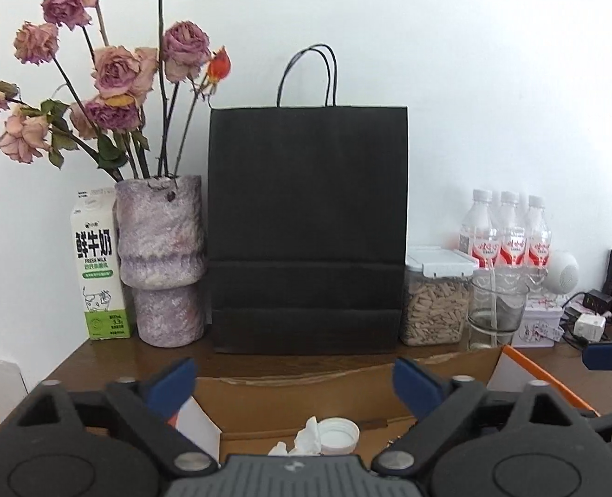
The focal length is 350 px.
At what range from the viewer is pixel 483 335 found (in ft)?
1.365

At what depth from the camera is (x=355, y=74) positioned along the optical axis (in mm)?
494

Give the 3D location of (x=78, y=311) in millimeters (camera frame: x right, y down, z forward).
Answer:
(-442, 114, 560)

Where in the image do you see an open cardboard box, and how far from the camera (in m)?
(344, 382), 0.289 m

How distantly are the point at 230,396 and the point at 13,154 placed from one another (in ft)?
1.210

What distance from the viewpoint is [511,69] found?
0.489 m

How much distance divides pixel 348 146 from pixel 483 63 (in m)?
0.338

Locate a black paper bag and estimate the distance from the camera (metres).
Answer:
[308,229], 0.431 metres

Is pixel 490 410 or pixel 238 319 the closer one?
pixel 490 410

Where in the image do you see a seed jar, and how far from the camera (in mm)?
(435, 296), 450 mm

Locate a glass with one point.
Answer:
[495,305]

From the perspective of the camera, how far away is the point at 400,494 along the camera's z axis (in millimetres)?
46

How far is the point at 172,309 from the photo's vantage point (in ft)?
1.484

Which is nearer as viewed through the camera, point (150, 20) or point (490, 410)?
point (490, 410)

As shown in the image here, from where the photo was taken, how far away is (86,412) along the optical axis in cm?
7.3

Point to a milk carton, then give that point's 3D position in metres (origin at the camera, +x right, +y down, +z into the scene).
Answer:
(98,266), at (-0.307, 0.022, 0.447)

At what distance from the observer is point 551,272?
1.678ft

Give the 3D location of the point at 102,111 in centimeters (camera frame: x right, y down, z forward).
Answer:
(-21.6, -15.2, 30.5)

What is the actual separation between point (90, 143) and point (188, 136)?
0.156 metres

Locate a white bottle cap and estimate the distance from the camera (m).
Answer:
(338, 435), 0.271 m

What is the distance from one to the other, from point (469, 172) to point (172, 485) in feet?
1.935

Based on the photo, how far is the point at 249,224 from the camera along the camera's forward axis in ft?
1.414

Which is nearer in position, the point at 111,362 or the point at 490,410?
the point at 490,410
